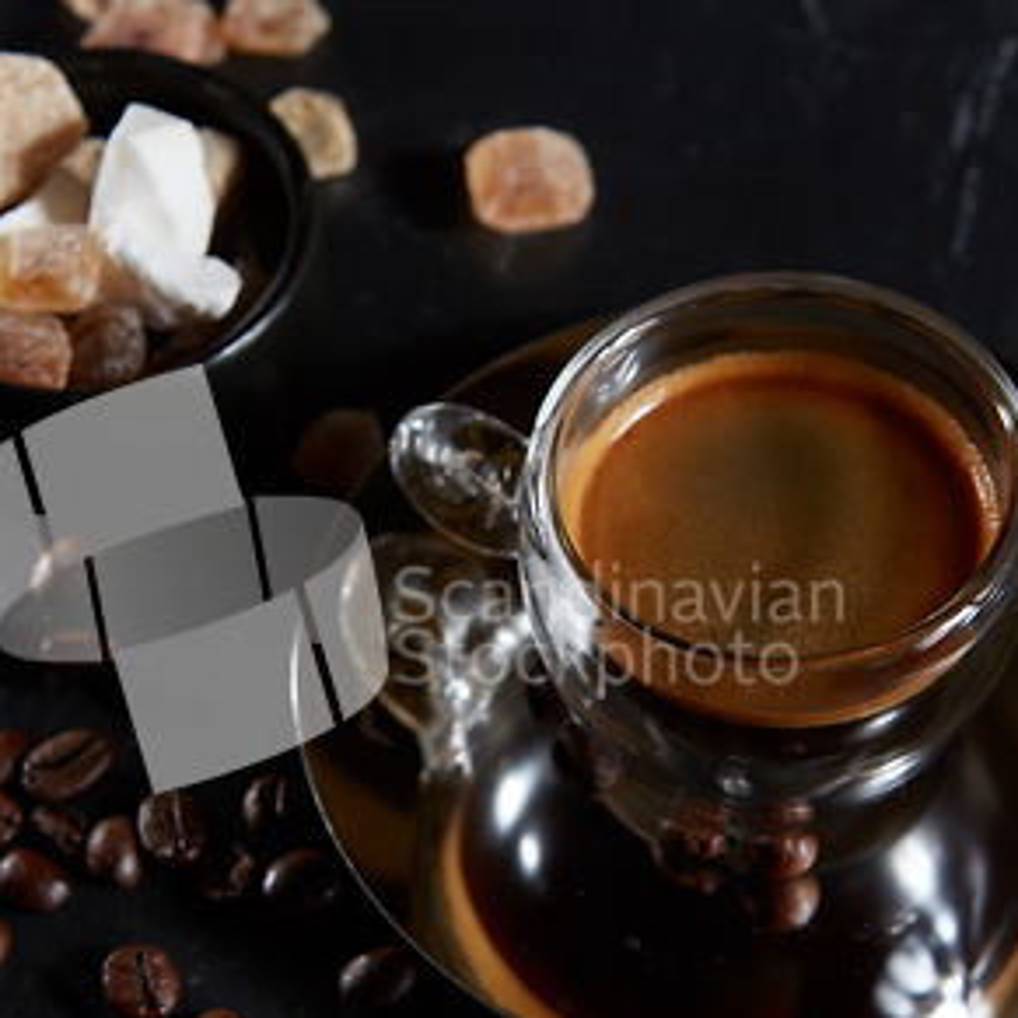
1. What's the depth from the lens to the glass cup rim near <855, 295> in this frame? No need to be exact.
35 cm, roughly.
